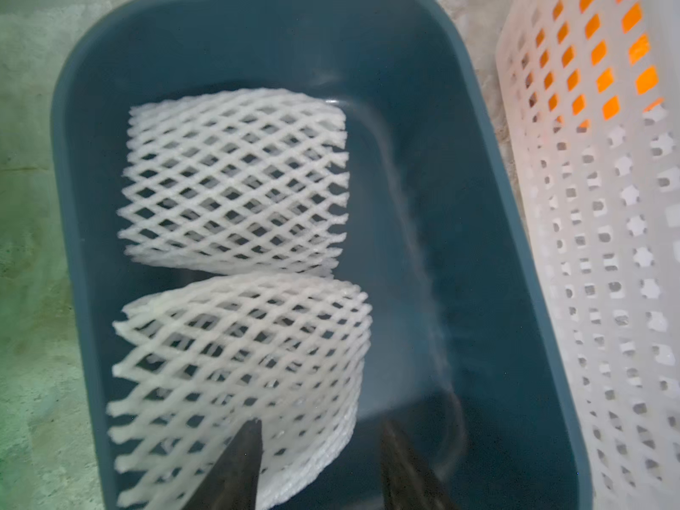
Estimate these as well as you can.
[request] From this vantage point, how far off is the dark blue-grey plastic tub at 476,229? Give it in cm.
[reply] 12.5 cm or so.
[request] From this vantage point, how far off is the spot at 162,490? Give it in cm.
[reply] 9.5 cm or so.
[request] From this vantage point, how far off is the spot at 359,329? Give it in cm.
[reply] 12.8 cm or so.
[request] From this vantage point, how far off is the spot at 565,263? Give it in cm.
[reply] 14.8 cm or so.
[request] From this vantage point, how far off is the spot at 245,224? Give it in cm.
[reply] 12.8 cm or so.
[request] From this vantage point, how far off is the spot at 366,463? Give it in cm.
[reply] 15.3 cm or so.
